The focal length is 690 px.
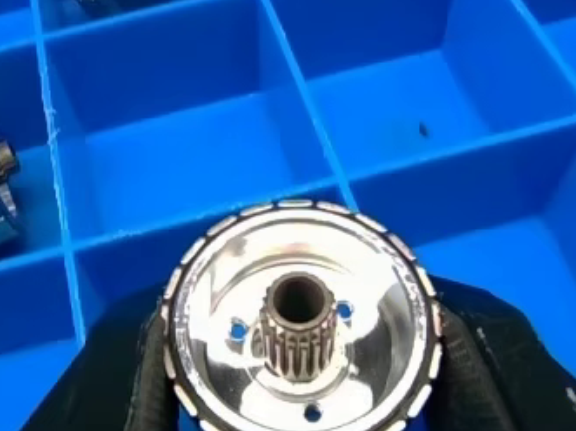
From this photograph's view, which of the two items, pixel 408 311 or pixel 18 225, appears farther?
pixel 18 225

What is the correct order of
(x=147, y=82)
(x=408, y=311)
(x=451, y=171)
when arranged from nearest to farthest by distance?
(x=408, y=311) < (x=451, y=171) < (x=147, y=82)

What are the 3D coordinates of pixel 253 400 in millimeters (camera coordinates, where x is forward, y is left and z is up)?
(92, 5, -25)

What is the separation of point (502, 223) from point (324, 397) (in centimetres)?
7.9

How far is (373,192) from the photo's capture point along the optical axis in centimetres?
12.9

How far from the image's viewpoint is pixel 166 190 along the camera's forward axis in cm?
16.3

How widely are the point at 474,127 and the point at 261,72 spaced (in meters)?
0.053

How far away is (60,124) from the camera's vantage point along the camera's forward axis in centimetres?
14.0

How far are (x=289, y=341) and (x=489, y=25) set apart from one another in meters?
0.102

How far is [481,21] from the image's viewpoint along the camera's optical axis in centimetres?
16.1

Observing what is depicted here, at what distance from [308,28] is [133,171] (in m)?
0.055

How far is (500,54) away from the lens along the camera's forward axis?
15.7 centimetres

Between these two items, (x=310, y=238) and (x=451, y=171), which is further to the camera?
(x=451, y=171)

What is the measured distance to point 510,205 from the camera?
0.150 meters

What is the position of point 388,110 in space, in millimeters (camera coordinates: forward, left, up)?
(175, -25, 26)

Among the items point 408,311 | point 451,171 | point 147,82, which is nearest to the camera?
point 408,311

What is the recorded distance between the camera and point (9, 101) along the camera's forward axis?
152 millimetres

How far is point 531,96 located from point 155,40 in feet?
0.271

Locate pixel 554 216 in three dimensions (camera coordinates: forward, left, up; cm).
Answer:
(15.2, -5.6, 0.0)

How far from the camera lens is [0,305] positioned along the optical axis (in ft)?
0.406

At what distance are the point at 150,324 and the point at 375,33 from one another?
4.31 inches

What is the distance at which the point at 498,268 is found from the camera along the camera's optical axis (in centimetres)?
15.1

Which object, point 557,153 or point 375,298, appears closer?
point 375,298
